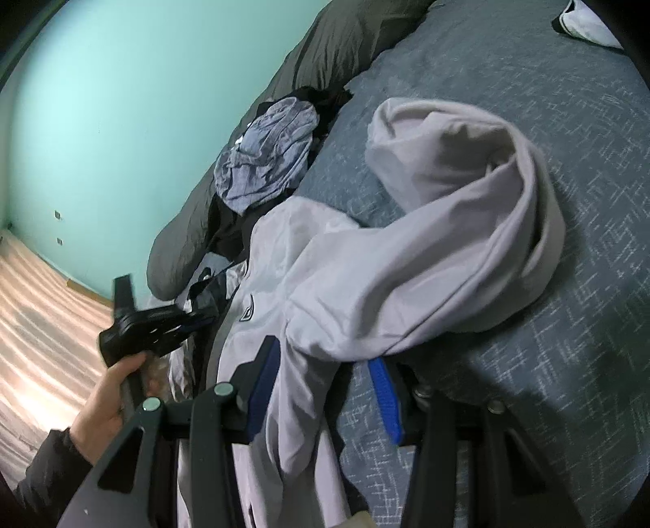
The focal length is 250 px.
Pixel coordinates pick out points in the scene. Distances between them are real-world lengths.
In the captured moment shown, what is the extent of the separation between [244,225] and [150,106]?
1011 mm

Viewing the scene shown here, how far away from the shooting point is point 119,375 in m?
0.18

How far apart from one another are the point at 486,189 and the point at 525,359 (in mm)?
80

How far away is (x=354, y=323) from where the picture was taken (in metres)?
0.11

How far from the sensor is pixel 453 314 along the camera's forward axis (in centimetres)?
8.6

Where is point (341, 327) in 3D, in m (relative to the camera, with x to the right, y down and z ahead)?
(0.010, 0.026, 0.120)

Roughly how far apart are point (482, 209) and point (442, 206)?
0.055 ft

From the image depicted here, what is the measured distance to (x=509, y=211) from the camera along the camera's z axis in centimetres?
7.5

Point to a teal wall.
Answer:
[121, 121]

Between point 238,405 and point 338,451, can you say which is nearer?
point 238,405

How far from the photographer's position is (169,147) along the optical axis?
0.94m

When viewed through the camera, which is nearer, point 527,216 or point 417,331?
point 527,216

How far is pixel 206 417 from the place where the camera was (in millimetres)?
63

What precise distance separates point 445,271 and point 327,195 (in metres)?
0.29

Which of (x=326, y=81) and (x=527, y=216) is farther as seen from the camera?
(x=326, y=81)

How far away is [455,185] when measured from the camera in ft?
0.29

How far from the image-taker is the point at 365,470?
11.6 cm

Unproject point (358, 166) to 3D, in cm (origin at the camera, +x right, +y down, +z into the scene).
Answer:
(5.3, -15.2, 32.1)
